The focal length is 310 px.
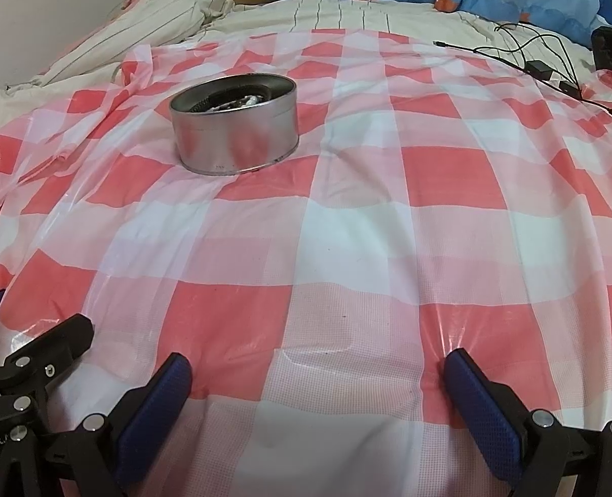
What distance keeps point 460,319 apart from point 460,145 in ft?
0.423

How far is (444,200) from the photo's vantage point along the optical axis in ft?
0.512

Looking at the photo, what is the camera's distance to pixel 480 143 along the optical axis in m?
0.186

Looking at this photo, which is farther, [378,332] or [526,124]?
[526,124]

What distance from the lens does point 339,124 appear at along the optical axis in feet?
0.751

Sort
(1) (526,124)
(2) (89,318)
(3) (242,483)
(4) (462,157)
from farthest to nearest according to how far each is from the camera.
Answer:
(1) (526,124)
(4) (462,157)
(2) (89,318)
(3) (242,483)

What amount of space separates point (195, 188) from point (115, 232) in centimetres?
5.9

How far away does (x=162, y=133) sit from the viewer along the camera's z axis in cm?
24.1

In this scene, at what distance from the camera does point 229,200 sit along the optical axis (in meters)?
0.176

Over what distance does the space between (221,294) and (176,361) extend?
42 mm

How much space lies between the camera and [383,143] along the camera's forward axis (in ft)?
0.645

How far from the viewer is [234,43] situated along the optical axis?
1.473ft

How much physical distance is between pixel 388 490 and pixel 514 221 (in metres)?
0.144

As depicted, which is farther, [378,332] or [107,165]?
[107,165]

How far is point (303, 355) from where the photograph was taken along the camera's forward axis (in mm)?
109

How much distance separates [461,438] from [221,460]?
0.082 m

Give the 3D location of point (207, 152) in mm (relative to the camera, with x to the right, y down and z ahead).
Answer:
(-68, -67, 202)

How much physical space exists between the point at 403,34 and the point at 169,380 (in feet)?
2.293

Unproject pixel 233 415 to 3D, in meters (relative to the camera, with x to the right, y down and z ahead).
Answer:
(-0.025, 0.056, 0.093)

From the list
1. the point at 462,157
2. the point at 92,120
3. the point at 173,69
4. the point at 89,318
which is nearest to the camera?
the point at 89,318

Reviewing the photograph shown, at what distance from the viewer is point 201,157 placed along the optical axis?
0.206m

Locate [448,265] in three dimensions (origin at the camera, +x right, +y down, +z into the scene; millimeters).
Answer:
(65, 7, 132)
